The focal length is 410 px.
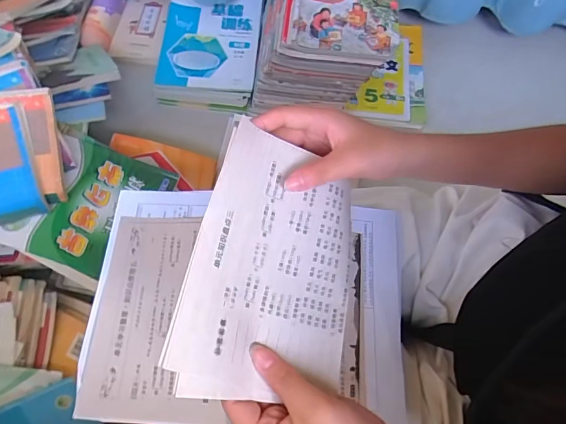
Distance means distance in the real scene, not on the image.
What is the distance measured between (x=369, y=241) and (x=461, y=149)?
134 mm

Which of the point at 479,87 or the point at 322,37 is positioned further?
the point at 479,87

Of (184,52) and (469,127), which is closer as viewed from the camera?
(184,52)

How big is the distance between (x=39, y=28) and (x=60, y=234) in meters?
0.53

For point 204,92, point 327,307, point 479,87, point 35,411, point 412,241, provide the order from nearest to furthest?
point 327,307 < point 412,241 < point 35,411 < point 204,92 < point 479,87

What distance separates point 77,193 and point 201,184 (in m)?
0.23

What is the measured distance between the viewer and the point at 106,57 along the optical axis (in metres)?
0.87

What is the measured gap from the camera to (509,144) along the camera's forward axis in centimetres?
37.6

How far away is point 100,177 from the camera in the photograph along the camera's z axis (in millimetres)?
724

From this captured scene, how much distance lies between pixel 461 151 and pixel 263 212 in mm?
185

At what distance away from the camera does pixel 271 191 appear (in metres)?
0.32

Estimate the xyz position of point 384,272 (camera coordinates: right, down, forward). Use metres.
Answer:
(0.106, 0.062, 0.434)

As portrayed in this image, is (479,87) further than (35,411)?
Yes

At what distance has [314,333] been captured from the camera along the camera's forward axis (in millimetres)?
310

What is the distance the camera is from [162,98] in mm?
945

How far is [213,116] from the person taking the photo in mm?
926

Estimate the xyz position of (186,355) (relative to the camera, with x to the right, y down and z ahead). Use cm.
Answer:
(-5.7, 8.4, 25.3)

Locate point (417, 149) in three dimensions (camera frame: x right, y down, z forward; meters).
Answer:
(0.111, -0.052, 0.336)

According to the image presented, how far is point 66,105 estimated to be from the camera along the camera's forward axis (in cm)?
79.0

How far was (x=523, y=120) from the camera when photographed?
118.5cm

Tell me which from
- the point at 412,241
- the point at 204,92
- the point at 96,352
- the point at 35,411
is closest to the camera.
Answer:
the point at 96,352

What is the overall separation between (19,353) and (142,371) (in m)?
0.41

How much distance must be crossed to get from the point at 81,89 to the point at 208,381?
76.0 centimetres
